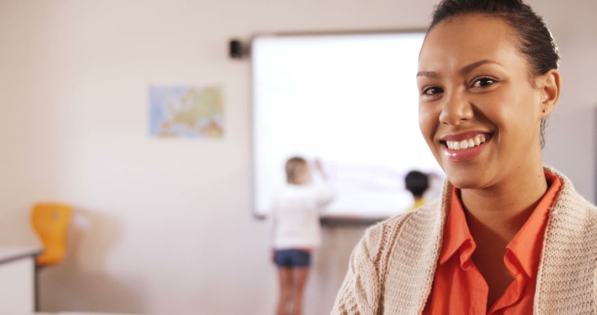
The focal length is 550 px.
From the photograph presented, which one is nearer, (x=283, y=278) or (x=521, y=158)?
(x=521, y=158)

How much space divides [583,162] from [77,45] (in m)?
3.82

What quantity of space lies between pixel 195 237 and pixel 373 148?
1.50 meters

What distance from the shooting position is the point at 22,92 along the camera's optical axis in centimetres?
439

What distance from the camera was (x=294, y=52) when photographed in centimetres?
402

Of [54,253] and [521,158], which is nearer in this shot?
[521,158]

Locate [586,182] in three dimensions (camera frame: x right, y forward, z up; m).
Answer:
(1.99, 3.82, -0.17)

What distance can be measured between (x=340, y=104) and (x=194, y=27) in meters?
1.24

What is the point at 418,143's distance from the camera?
12.9 ft

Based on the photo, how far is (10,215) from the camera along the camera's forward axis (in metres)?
4.43

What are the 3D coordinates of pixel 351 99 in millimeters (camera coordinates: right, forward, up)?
(381, 3996, 417)

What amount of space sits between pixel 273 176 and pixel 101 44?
1679 mm

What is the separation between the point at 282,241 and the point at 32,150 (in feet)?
7.20

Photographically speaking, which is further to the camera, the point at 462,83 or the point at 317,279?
the point at 317,279

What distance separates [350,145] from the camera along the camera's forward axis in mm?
4016

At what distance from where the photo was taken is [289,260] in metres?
3.79

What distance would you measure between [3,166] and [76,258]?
3.10 feet

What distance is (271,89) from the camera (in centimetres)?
406

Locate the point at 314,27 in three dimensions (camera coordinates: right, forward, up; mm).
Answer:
(114, 4016, 940)

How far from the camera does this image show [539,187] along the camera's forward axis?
0.88m

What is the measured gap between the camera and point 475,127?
31.8 inches
